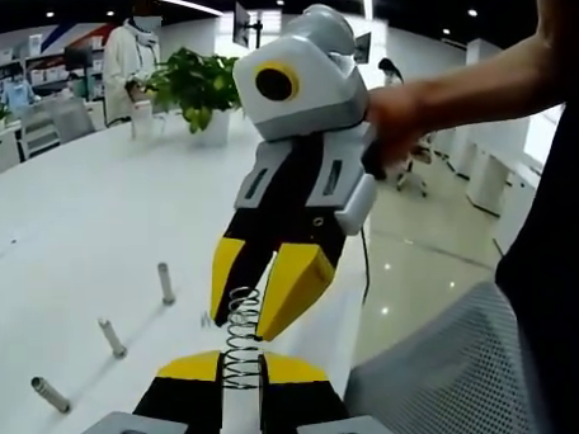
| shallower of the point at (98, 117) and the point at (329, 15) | the point at (329, 15) |
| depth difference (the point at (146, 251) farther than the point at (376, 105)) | 169 mm |
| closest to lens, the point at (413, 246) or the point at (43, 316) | the point at (43, 316) |
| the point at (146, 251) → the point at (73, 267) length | 123 mm |
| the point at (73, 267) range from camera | 298 mm |
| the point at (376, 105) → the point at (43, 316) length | 427 mm |
